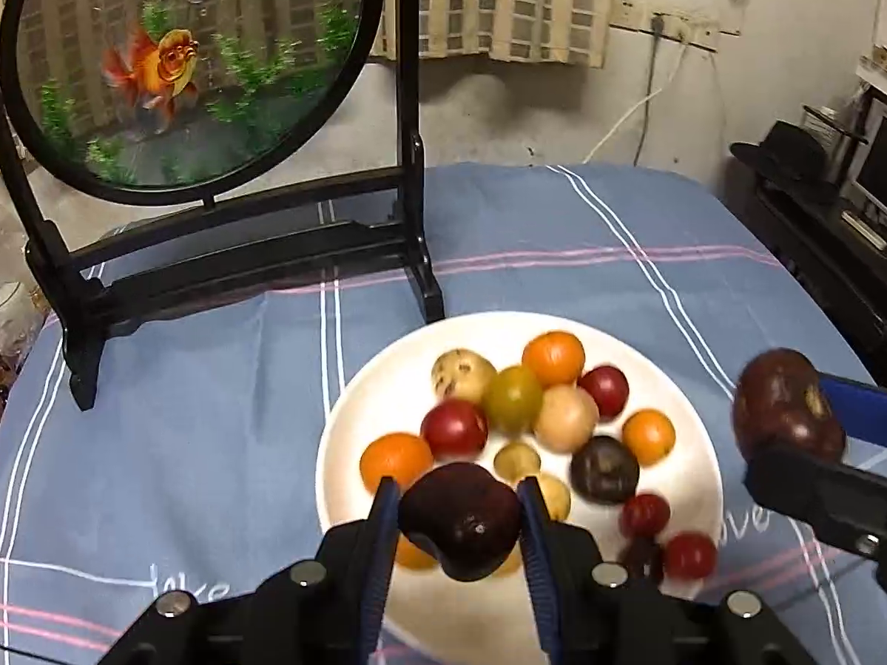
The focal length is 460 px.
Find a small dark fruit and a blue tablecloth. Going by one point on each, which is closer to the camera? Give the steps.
Small dark fruit: pixel (460, 521), depth ≈ 10.5 cm
Blue tablecloth: pixel (197, 464), depth ≈ 28.1 cm
Compare the depths: 10.5 < 28.1
Closer: small dark fruit
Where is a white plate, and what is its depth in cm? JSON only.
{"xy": [376, 413], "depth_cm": 29.7}
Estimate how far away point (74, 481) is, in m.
0.26
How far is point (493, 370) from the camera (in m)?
0.31
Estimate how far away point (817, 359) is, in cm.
35.3
